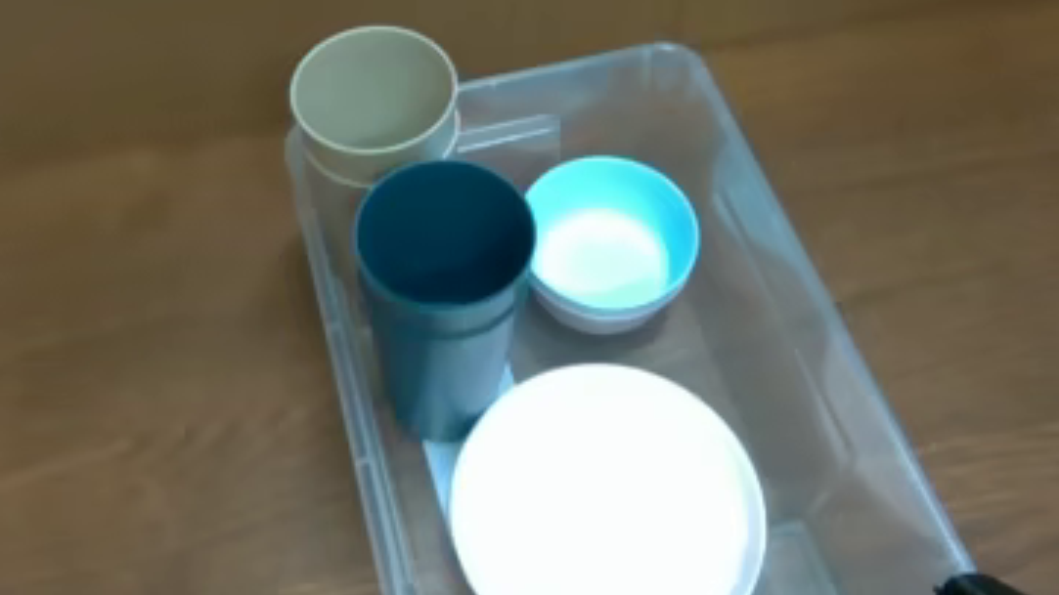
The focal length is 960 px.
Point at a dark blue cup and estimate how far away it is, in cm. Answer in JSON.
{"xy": [444, 218], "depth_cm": 51.5}
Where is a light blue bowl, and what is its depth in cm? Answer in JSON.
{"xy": [620, 227], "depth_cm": 67.8}
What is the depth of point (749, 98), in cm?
78.1
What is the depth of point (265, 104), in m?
0.76
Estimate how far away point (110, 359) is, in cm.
66.1
